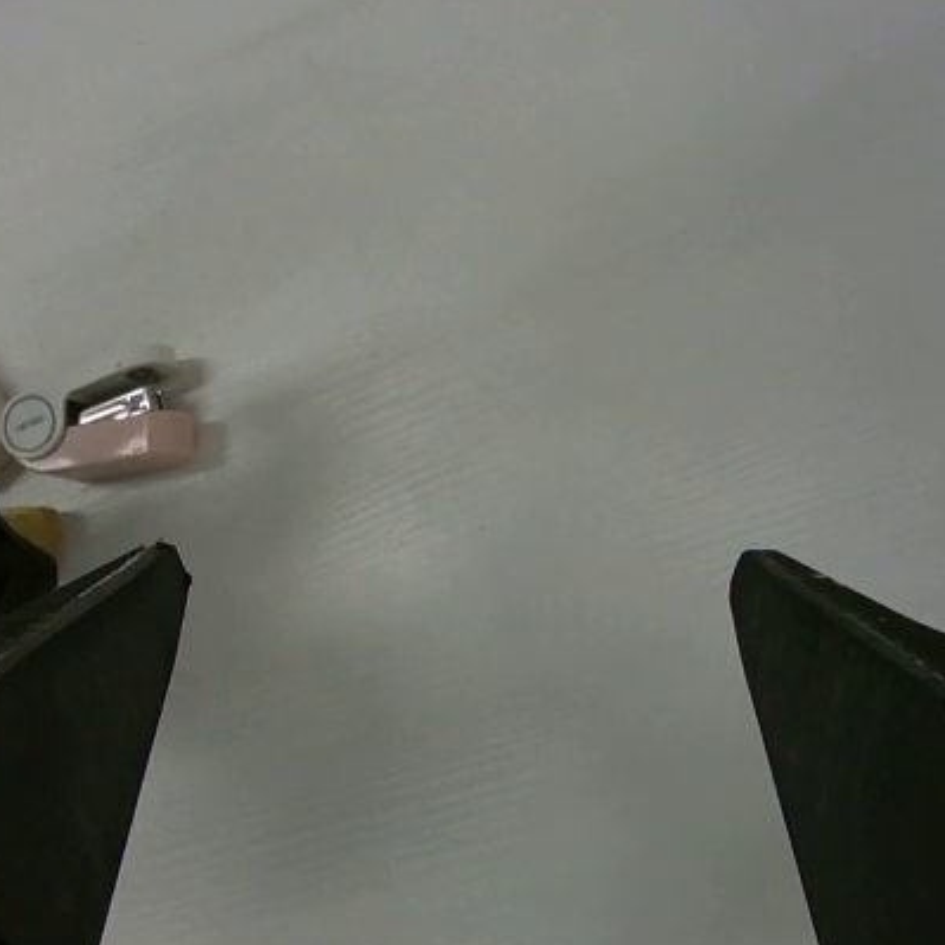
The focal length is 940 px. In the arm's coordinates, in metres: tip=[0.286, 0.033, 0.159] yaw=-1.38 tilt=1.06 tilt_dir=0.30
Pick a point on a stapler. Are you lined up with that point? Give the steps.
Stapler: pixel (107, 427)
Going straight down, the gripper lands at: (562, 595)
Gap right in the picture ≈ -0.155 m
Gap up in the picture ≈ 0.058 m
Picture right, in the arm's axes = (cos(yaw), sin(yaw)) = (cos(-1.38), sin(-1.38)) = (0.190, -0.982)
Picture up, in the arm's axes = (-sin(yaw), cos(yaw)) = (0.982, 0.190)
Move = gap right × picture right + gap up × picture up = -0.155 × (0.190, -0.982) + 0.058 × (0.982, 0.190) = (0.028, 0.163) m
New position = tip + move = (0.286, 0.033) + (0.028, 0.163) = (0.314, 0.196) m
Distance to move = √(0.028² + 0.163²) = 0.165 m
Lined up (within 0.02 m)? 0.165 ≥ 0.02, so no
